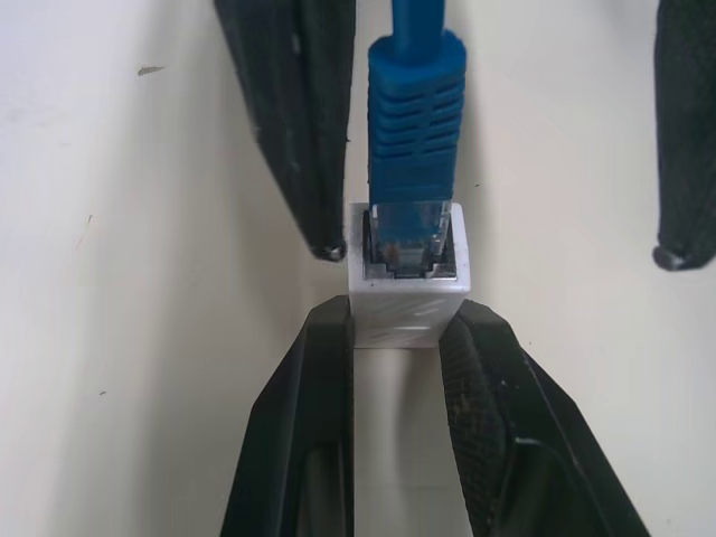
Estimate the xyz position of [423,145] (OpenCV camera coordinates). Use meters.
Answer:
(0.009, -0.017, 0.060)

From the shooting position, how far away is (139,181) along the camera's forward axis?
11.2cm

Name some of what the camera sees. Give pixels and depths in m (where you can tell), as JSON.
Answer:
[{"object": "blue cable", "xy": [415, 113]}, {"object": "white coupler", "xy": [405, 294], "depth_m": 0.077}]

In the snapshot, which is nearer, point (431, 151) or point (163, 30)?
point (431, 151)

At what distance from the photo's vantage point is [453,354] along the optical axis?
85mm

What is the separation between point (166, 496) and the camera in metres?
0.091

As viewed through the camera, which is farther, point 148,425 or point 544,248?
point 544,248

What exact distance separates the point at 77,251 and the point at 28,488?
52mm

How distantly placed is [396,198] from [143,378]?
0.071m

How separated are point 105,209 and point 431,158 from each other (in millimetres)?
87

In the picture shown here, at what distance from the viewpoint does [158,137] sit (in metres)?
0.117

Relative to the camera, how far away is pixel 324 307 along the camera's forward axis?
87 mm

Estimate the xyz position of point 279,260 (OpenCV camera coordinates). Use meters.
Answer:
(-0.019, -0.002, 0.108)

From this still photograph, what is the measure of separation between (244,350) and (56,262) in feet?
0.164

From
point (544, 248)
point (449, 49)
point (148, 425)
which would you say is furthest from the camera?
point (544, 248)

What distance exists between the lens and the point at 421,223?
6.9 cm

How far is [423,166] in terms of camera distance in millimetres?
63

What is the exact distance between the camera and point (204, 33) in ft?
0.429
